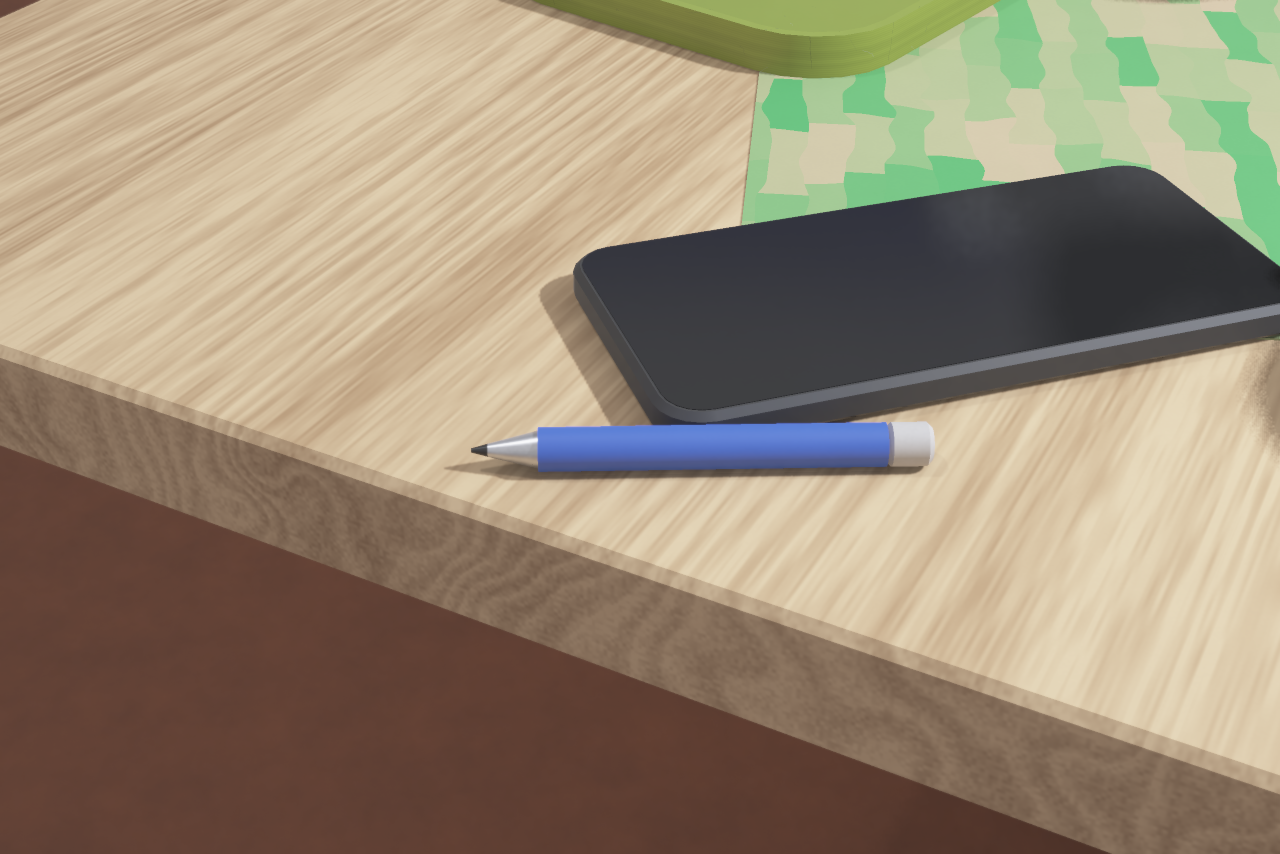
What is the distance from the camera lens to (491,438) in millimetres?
350

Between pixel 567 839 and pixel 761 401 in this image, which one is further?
pixel 567 839

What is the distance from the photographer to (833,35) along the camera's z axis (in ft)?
1.606

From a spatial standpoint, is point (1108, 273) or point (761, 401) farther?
point (1108, 273)

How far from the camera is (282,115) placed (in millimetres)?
476

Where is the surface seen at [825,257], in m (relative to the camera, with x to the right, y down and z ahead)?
(0.042, -0.038, 0.393)

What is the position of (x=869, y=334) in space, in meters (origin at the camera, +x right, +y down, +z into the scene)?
(0.048, -0.019, 0.366)

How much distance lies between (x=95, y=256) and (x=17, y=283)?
0.019 metres

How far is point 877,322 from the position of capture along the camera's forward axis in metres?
0.370

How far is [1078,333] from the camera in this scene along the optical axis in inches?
14.42

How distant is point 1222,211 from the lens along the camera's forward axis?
1.409 feet

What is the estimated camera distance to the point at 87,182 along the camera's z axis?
443mm

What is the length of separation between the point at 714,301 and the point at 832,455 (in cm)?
5.6

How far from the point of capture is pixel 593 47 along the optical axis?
516 millimetres

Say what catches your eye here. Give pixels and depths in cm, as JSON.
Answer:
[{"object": "pen", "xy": [718, 446], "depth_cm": 33.5}]

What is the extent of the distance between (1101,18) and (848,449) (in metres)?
0.257

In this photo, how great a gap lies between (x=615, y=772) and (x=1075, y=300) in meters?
0.995

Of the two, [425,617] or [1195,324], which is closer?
[1195,324]
